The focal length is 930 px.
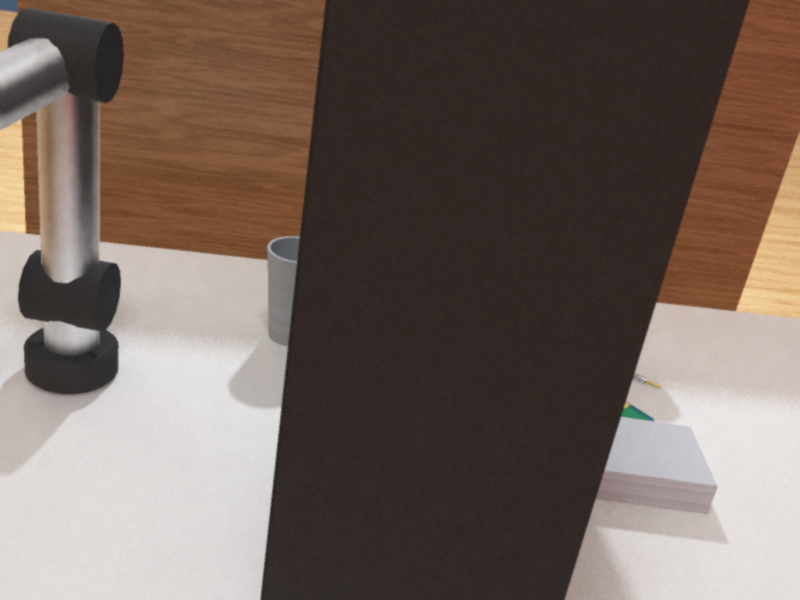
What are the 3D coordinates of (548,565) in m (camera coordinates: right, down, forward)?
(0.094, 0.168, 0.588)

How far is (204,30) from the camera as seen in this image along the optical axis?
1331 mm

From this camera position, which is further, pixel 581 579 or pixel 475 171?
pixel 581 579

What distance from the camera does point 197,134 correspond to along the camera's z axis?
1.401m

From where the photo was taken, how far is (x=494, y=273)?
1.650 feet

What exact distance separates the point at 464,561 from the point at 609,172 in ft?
0.884

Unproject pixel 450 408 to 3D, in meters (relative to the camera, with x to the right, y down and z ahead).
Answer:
(0.030, 0.064, 0.543)

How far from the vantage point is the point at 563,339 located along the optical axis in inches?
20.34

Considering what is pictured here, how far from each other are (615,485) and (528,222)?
449 mm

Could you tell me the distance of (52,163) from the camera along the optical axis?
800 mm

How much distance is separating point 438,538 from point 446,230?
209mm

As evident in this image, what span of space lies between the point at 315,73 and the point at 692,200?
24.98 inches

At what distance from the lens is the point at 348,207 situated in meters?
0.494

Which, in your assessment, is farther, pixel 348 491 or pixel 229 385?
pixel 229 385

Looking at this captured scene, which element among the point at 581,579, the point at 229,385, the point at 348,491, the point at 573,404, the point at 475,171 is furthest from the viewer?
the point at 229,385

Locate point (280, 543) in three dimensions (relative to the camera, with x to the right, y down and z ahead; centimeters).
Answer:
(-7.7, 15.8, 60.1)

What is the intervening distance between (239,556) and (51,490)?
17.2 cm

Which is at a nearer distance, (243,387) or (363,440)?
(363,440)

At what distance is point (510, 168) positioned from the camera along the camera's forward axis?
476mm

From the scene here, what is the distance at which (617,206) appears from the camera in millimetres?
480

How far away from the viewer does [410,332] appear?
1.718ft

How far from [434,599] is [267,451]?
29.4 centimetres

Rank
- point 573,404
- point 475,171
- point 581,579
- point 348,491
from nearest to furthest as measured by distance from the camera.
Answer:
1. point 475,171
2. point 573,404
3. point 348,491
4. point 581,579
